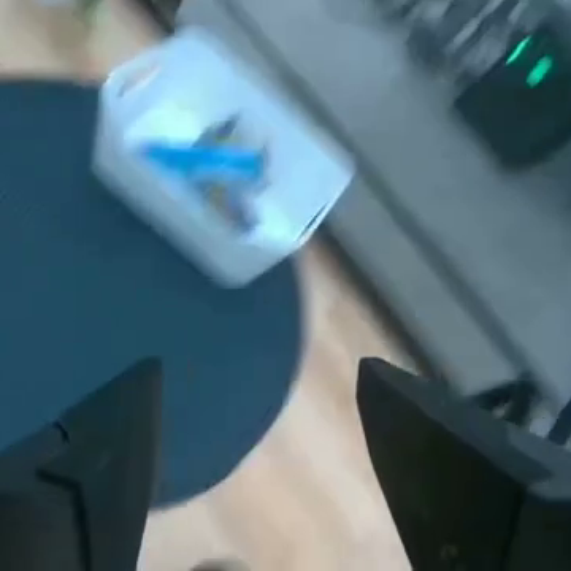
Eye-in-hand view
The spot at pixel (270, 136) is 5cm above the table.
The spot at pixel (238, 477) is 0cm above the table.
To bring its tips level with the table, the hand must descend 27cm.
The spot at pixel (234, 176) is 4cm above the table.
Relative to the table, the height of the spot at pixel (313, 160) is 6cm.
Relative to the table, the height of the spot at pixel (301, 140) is 7cm.
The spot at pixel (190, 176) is 3cm above the table.
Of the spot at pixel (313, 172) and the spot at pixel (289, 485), the spot at pixel (313, 172) is higher.
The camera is 36cm above the table.
